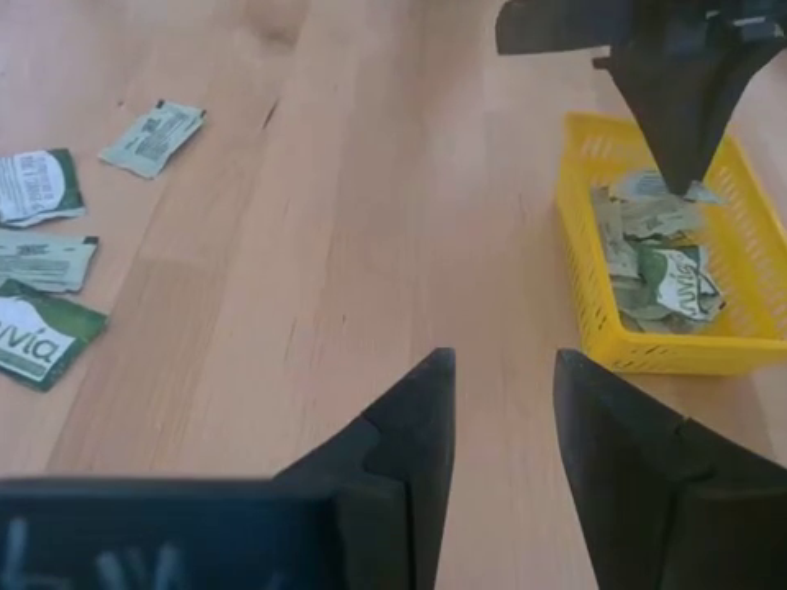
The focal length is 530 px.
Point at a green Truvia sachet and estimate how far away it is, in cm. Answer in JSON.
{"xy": [23, 335], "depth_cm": 22.8}
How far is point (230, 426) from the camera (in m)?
0.225
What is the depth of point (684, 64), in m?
0.239
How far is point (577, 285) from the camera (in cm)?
28.4
